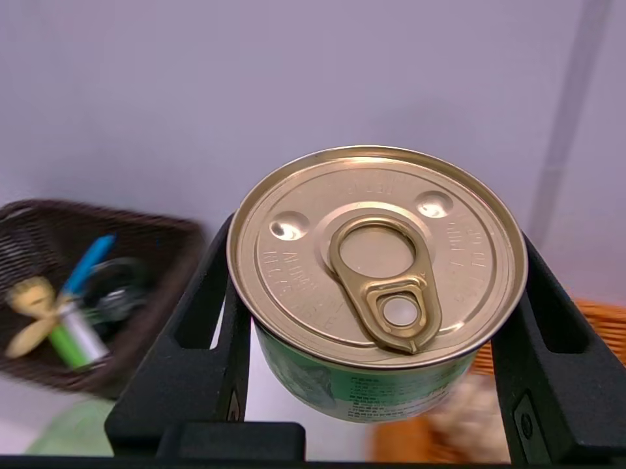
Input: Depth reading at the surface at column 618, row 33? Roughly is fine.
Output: 252 mm.
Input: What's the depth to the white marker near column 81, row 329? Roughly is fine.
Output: 448 mm.
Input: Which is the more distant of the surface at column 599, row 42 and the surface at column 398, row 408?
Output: The surface at column 599, row 42.
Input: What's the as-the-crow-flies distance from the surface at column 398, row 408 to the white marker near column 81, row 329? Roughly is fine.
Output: 440 mm.
